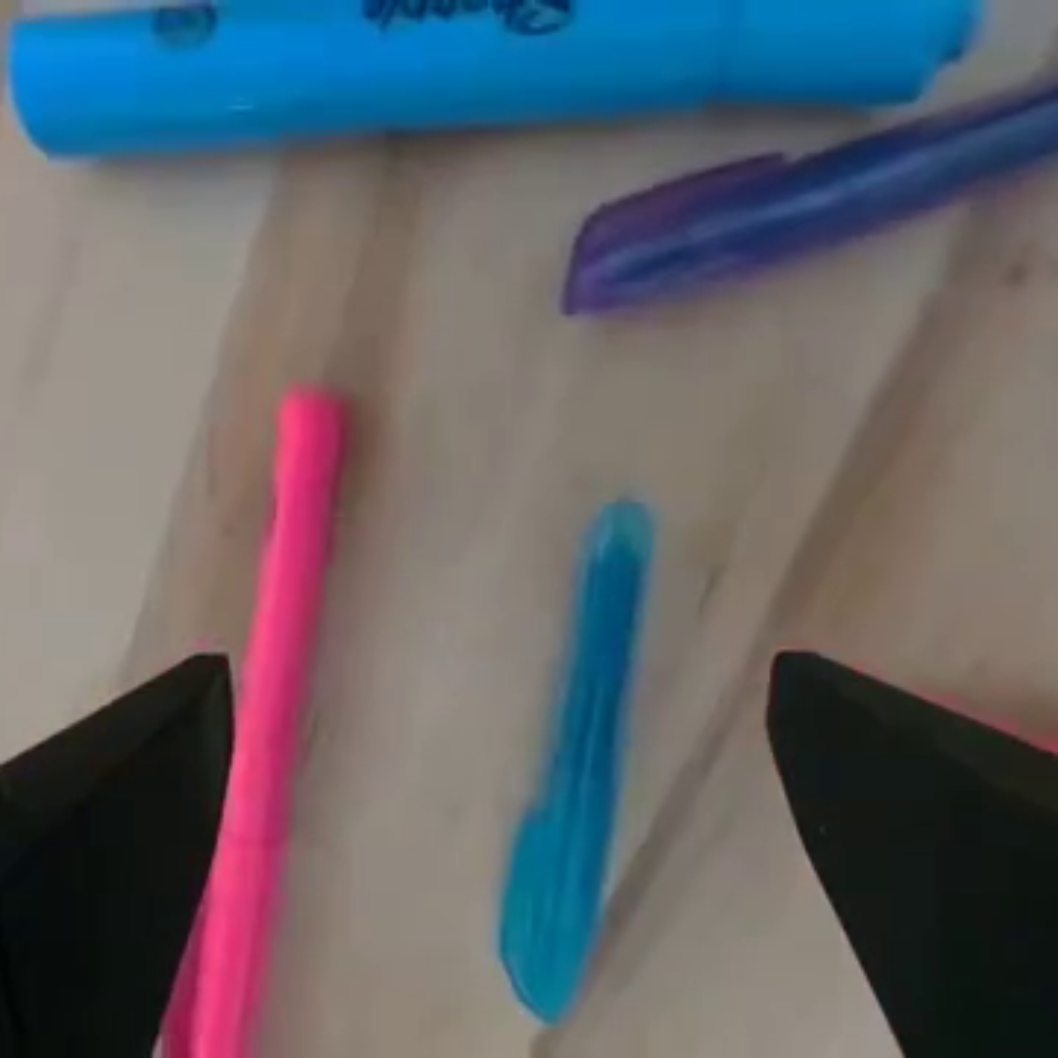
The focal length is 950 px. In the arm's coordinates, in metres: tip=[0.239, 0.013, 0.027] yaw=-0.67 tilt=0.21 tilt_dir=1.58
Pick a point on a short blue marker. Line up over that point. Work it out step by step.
Short blue marker: pixel (571, 768)
Where the gripper would land: (525, 608)
Gap right in the image ≈ 0.008 m
Gap up in the image ≈ -0.027 m
Image right, in the arm's axes = (cos(yaw), sin(yaw)) = (cos(-0.67), sin(-0.67)) = (0.784, -0.621)
Image up, in the arm's axes = (-sin(yaw), cos(yaw)) = (0.621, 0.784)
Move = gap right × image right + gap up × image up = 0.008 × (0.784, -0.621) + (-0.027) × (0.621, 0.784) = (-0.010, -0.026) m
Goal = tip + move = (0.239, 0.013) + (-0.010, -0.026) = (0.229, -0.013) m
Distance to move = √((-0.010)² + (-0.026)²) = 0.028 m
Already lined up (within 0.02 m)? 0.028 ≥ 0.02, so no
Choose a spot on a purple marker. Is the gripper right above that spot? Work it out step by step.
Purple marker: pixel (915, 163)
Where the gripper would land: (525, 608)
Gap right in the image ≈ 0.050 m
Gap up in the image ≈ 0.064 m
Image right, in the arm's axes = (cos(yaw), sin(yaw)) = (cos(-0.67), sin(-0.67)) = (0.784, -0.621)
Image up, in the arm's axes = (-sin(yaw), cos(yaw)) = (0.621, 0.784)
Move = gap right × image right + gap up × image up = 0.050 × (0.784, -0.621) + 0.064 × (0.621, 0.784) = (0.079, 0.019) m
Goal = tip + move = (0.239, 0.013) + (0.079, 0.019) = (0.318, 0.032) m
Distance to move = √(0.079² + 0.019²) = 0.081 m
Lined up (within 0.02 m)? 0.081 ≥ 0.02, so no
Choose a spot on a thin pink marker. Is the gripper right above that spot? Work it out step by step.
Thin pink marker: pixel (260, 733)
Where the gripper would land: (525, 608)
Gap right in the image ≈ -0.042 m
Gap up in the image ≈ -0.022 m
Image right, in the arm's axes = (cos(yaw), sin(yaw)) = (cos(-0.67), sin(-0.67)) = (0.784, -0.621)
Image up, in the arm's axes = (-sin(yaw), cos(yaw)) = (0.621, 0.784)
Move = gap right × image right + gap up × image up = -0.042 × (0.784, -0.621) + (-0.022) × (0.621, 0.784) = (-0.047, 0.009) m
Goal = tip + move = (0.239, 0.013) + (-0.047, 0.009) = (0.192, 0.022) m
Distance to move = √((-0.047)² + 0.009²) = 0.048 m
Lined up (within 0.02 m)? 0.048 ≥ 0.02, so no
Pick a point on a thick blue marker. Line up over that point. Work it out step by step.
Thick blue marker: pixel (477, 69)
Where the gripper would land: (525, 608)
Gap right in the image ≈ -0.007 m
Gap up in the image ≈ 0.075 m
Image right, in the arm's axes = (cos(yaw), sin(yaw)) = (cos(-0.67), sin(-0.67)) = (0.784, -0.621)
Image up, in the arm's axes = (-sin(yaw), cos(yaw)) = (0.621, 0.784)
Move = gap right × image right + gap up × image up = -0.007 × (0.784, -0.621) + 0.075 × (0.621, 0.784) = (0.041, 0.063) m
Goal = tip + move = (0.239, 0.013) + (0.041, 0.063) = (0.280, 0.076) m
Distance to move = √(0.041² + 0.063²) = 0.075 m
Already lined up (within 0.02 m)? 0.075 ≥ 0.02, so no
